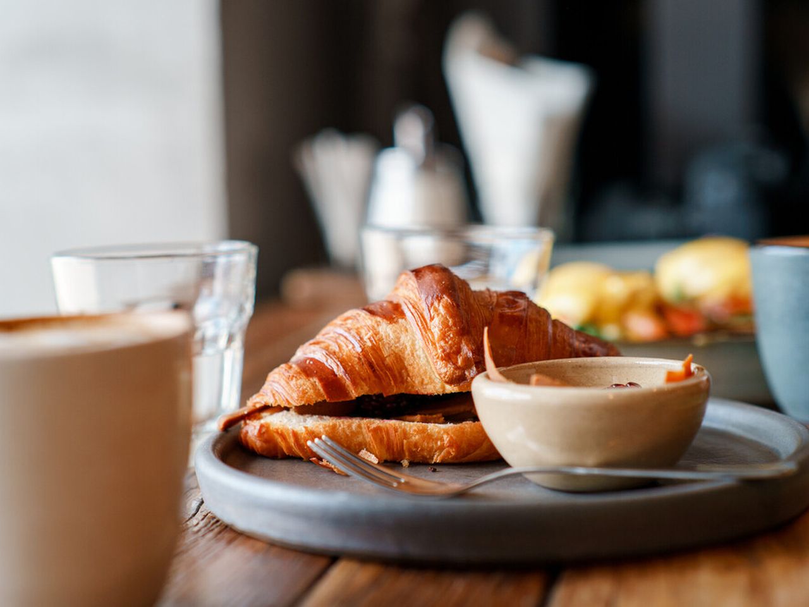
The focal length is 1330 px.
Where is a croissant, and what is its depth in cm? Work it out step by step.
Pixel: (404, 365)
Opposite edges: (220, 423), (598, 339)
Size in the image = √((598 − 220)² + (423 − 339)²) = 387 px
Actual size ≈ 14.9 cm
Depth = focal length × actual size / size in the image = 1330 × 14.9 / 387 = 51.2 cm
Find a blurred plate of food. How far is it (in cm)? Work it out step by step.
Pixel: (666, 304)
Opposite edges: (552, 262), (754, 338)
Size in the image = √((754 − 552)² + (338 − 262)²) = 216 px
Actual size ≈ 14.3 cm
Depth = focal length × actual size / size in the image = 1330 × 14.3 / 216 = 88.1 cm
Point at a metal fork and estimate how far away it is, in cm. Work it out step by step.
Pixel: (460, 488)
Opposite edges: (306, 444), (792, 472)
Size in the image = √((792 − 306)² + (472 − 444)²) = 487 px
Actual size ≈ 16.2 cm
Depth = focal length × actual size / size in the image = 1330 × 16.2 / 487 = 44.2 cm
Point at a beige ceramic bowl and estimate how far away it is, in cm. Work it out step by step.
Pixel: (593, 416)
Opposite edges: (481, 421), (703, 413)
Size in the image = √((703 − 481)² + (421 − 413)²) = 222 px
Actual size ≈ 7.3 cm
Depth = focal length × actual size / size in the image = 1330 × 7.3 / 222 = 43.7 cm
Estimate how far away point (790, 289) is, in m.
0.566
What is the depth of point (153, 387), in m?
0.377
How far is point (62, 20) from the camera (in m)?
1.270
